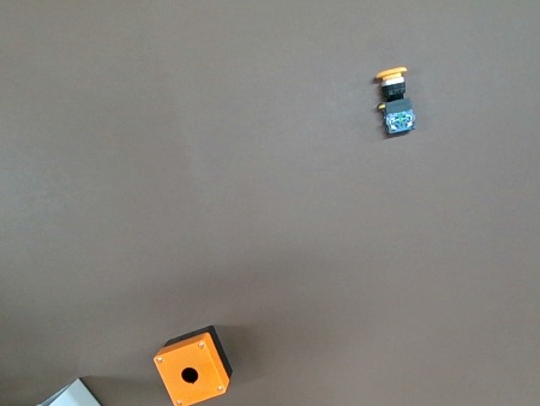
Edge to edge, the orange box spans 3.3 inches.
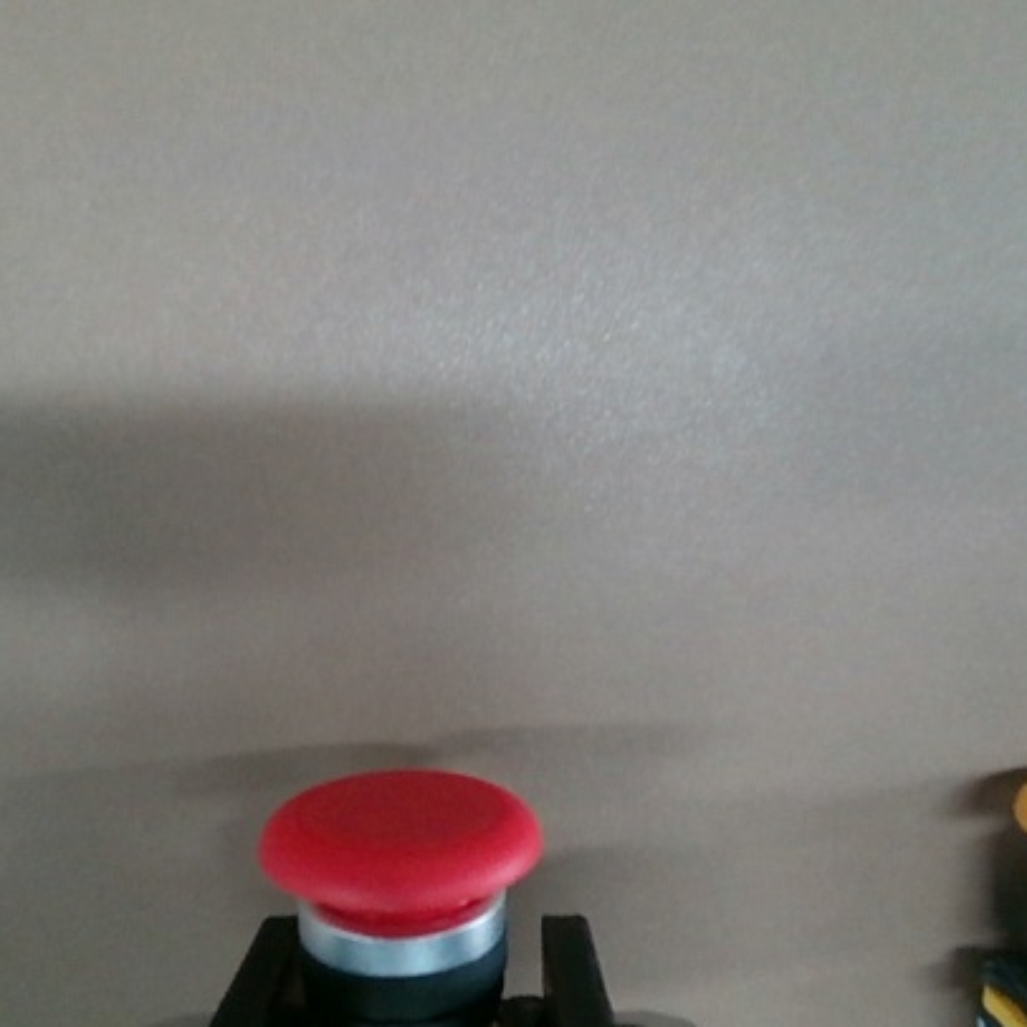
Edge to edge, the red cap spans 1.5 inches.
